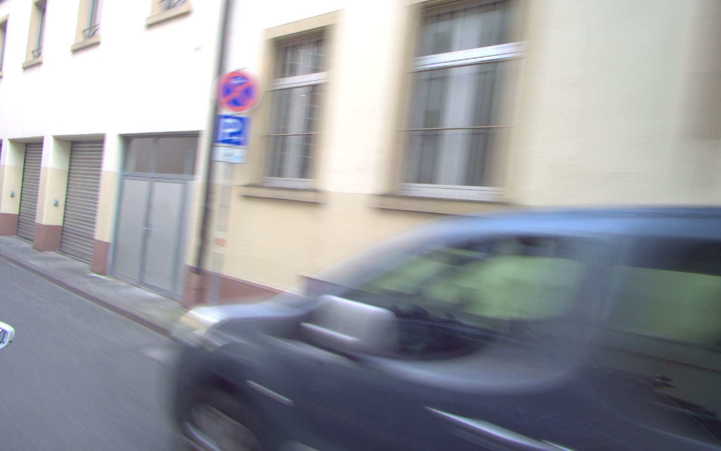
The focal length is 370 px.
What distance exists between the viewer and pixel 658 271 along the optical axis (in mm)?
1143

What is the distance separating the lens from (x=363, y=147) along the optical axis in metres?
4.35

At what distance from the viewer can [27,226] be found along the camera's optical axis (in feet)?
36.7

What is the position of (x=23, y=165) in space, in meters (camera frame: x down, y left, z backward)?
(-2.09, 10.52, -11.52)

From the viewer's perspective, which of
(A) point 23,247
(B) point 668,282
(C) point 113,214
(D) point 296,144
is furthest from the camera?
(A) point 23,247

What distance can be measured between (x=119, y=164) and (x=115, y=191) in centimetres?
54

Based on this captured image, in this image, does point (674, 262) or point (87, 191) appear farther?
point (87, 191)

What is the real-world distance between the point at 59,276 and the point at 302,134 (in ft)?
19.3

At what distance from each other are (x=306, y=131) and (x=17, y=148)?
39.1 feet

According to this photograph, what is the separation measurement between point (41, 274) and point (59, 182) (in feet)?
12.2

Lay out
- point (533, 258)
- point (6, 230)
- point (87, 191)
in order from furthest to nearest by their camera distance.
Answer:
point (6, 230) → point (87, 191) → point (533, 258)

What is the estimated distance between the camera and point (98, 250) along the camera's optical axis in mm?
7712

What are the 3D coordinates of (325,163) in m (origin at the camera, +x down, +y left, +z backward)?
(-0.86, 0.46, -4.64)

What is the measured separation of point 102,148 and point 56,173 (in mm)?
1953

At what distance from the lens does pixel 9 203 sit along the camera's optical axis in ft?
37.5

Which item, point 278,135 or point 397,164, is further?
point 278,135

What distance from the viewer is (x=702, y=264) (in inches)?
45.2

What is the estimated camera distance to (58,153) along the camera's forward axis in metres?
9.56

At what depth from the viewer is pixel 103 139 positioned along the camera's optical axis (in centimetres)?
847

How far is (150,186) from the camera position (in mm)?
7087

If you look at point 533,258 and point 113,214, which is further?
point 113,214

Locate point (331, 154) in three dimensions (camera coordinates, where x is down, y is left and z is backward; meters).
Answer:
(-0.97, 0.38, -4.60)

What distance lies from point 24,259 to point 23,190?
420 cm
